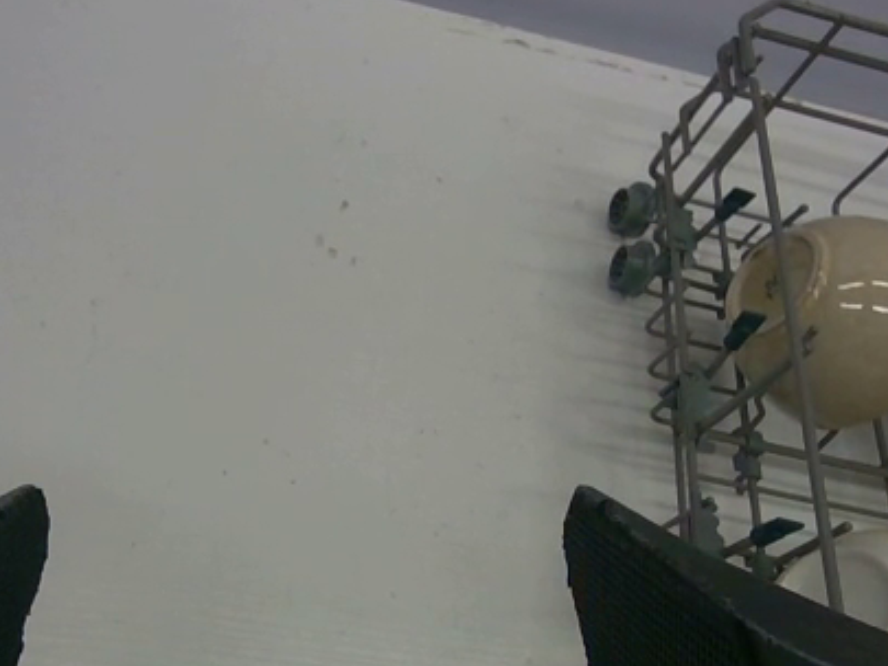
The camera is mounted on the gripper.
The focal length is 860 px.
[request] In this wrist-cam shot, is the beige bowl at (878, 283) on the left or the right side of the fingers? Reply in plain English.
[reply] Pretty sure it's right.
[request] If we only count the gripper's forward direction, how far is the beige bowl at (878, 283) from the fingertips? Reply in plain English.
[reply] Roughly 0.233 m.
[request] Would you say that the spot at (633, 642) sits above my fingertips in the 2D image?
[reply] No.
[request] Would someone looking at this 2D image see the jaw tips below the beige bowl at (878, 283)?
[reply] Yes.
